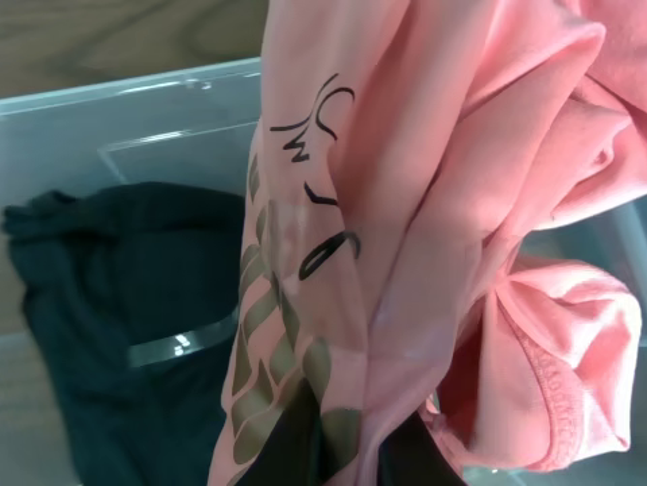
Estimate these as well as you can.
**Estimate depth: the spot at pixel (x=239, y=66).
A: 0.404 m B: 0.194 m C: 0.094 m D: 0.839 m**
B

**Which one's further back, the spot at pixel (x=62, y=254) or the spot at pixel (x=489, y=416)?
A: the spot at pixel (x=62, y=254) B: the spot at pixel (x=489, y=416)**
A

**Is the spot at pixel (x=488, y=157) less than 0.03 m from the camera?
A: Yes B: No**
B

**Is the gap between the camera and the spot at pixel (x=166, y=366) smaller than 0.14 m?
A: Yes B: No**
B

**Work out how far the spot at pixel (x=492, y=212) is from the camera's viewpoint.
A: 0.131 m B: 0.202 m C: 0.085 m**
C

**Estimate how far from the lens the spot at pixel (x=138, y=157) is.
A: 0.132 m B: 0.240 m**
B

**Taking depth into account, what's the distance between the spot at pixel (x=492, y=212) and the spot at pixel (x=239, y=66)?
A: 0.071 m B: 0.149 m**
B

